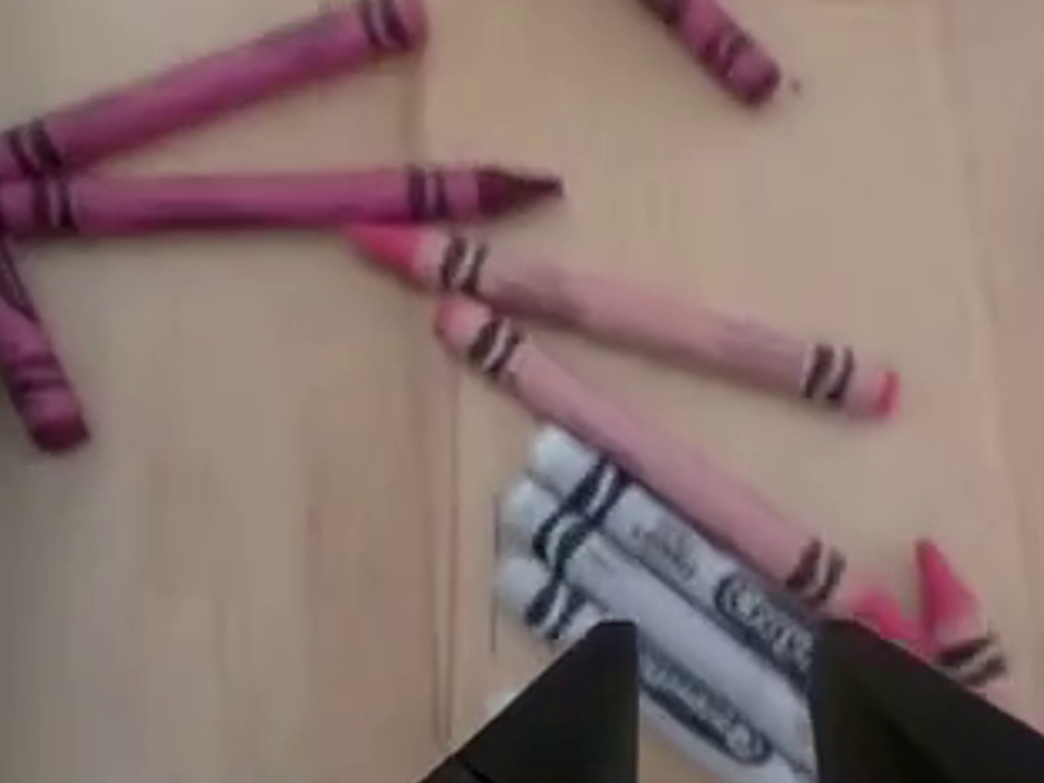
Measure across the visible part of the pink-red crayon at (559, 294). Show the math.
Physical size ≈ 9.2 cm
Endpoints: (348, 232), (893, 394)
Size in pixels = √((893 − 348)² + (394 − 232)²) = 569 px
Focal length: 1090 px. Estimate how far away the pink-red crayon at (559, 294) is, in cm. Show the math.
Distance = focal length × physical size / size in pixels = 1090 × 9.2 / 569 = 17.6 cm
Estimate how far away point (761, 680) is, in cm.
15.8
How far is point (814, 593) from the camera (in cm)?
16.3
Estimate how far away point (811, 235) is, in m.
0.183
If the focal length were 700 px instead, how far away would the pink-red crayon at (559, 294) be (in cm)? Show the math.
Distance = focal length × physical size / size in pixels = 700 × 9.2 / 569 = 11.3 cm
